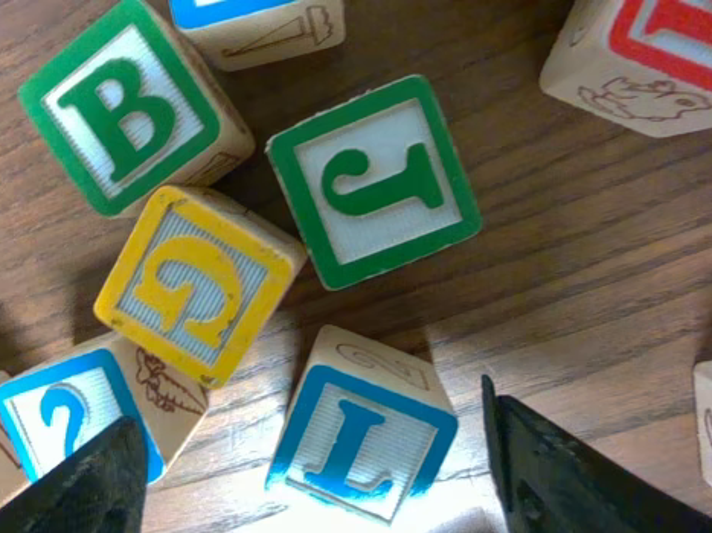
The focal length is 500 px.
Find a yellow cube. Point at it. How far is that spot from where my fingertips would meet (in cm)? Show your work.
Where the fingertips would meet: at (300, 453), depth ≈ 9.5 cm
Yellow cube: at (209, 264), depth ≈ 9.2 cm
Forward = object depth − fingertip depth = 9.2 − 9.5 = -0.3 cm
Right of the fingertips ≈ -1.7 cm
Down from the fingertips ≈ -3.6 cm
Total distance = √(forward² + right² + down²) = √((-0.3)² + (-1.7)² + (-3.6)²) = 4.0 cm
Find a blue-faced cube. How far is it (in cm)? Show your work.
Pixel: (372, 424)
Edge pixels: (291, 404), (443, 459)
Span in pixels = √((443 − 291)² + (459 − 404)²) = 162 px
Physical span ≈ 3.0 cm
Depth = focal length × physical span / span in pixels = 500 × 3.0 / 162 = 9.3 cm
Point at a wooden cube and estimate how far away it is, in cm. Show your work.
Pixel: (365, 160)
Edge pixels: (294, 217), (454, 150)
Span in pixels = √((454 − 294)² + (217 − 150)²) = 173 px
Physical span ≈ 3.0 cm
Depth = focal length × physical span / span in pixels = 500 × 3.0 / 173 = 8.7 cm
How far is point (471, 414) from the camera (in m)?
0.12
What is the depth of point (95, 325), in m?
0.13
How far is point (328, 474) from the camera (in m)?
0.10
